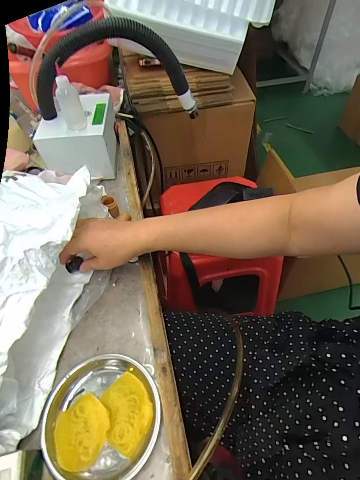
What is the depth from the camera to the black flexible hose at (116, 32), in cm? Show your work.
Opposite edges: (36, 81), (186, 79)
Actual span parallel to the image plane: about 26.9 cm
Apparent span = sqrt((186 - 36)^2 + (81 - 79)^2) = 150 px
Focal length: about 290 px
Distance from the camera = focal length * actual span / apparent span = 290 * 26.9 / 150 = 52.0 cm
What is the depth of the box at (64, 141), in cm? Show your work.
Opposite edges: (92, 93), (92, 179)
Actual span parallel to the image plane: about 17.6 cm
Apparent span = 179 - 93 = 86 px
Distance from the camera = focal length * actual span / apparent span = 290 * 17.6 / 86 = 59.3 cm
